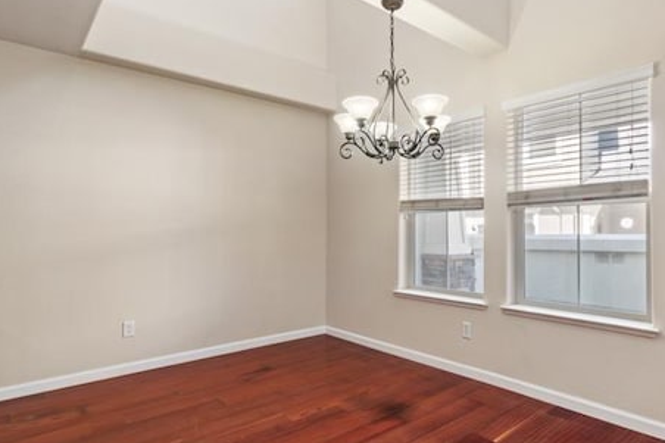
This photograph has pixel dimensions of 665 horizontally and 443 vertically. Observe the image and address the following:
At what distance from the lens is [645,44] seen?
7.98 feet

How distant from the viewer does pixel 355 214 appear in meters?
4.57

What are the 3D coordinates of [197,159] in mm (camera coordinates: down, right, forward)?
(-565, -1207, 4096)

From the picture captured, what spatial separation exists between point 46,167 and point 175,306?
1.48 metres

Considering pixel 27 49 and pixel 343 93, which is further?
pixel 343 93

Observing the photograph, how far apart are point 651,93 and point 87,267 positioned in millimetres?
4120

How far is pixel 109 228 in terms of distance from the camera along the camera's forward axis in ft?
12.1

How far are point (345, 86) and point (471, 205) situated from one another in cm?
199

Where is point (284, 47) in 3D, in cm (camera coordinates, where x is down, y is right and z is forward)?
(-174, -46, 443)

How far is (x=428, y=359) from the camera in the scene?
3.72 meters

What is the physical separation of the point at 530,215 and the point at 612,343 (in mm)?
1035

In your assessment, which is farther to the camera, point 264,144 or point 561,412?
point 264,144

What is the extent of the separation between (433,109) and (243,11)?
2.57m

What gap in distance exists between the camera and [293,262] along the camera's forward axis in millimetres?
4708

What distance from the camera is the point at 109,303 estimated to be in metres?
3.68

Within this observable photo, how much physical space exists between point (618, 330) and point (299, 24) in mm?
3972

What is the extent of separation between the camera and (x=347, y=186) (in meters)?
4.66

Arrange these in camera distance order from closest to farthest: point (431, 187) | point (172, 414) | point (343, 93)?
point (172, 414), point (431, 187), point (343, 93)

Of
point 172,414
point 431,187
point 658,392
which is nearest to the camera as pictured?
point 658,392

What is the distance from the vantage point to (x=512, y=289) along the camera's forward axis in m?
3.19

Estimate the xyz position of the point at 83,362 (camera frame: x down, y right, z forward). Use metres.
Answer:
(1.10, -1.92, 3.56)

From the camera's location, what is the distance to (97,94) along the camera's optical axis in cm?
363
